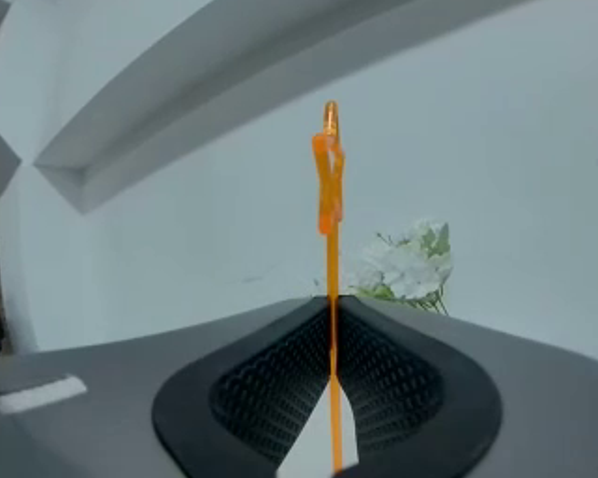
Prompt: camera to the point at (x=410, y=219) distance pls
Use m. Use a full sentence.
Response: From the lens, the point at (x=410, y=219) is about 0.41 m away.

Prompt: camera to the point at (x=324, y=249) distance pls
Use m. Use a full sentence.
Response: From the lens, the point at (x=324, y=249) is about 0.47 m away.

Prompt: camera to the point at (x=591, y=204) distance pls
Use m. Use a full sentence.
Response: From the lens, the point at (x=591, y=204) is about 0.29 m away.

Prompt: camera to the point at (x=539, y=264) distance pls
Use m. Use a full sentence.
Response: From the lens, the point at (x=539, y=264) is about 0.34 m away.

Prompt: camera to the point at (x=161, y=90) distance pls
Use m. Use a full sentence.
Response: From the lens, the point at (x=161, y=90) is about 0.55 m away.

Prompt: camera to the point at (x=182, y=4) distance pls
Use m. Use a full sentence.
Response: From the lens, the point at (x=182, y=4) is about 0.38 m away.

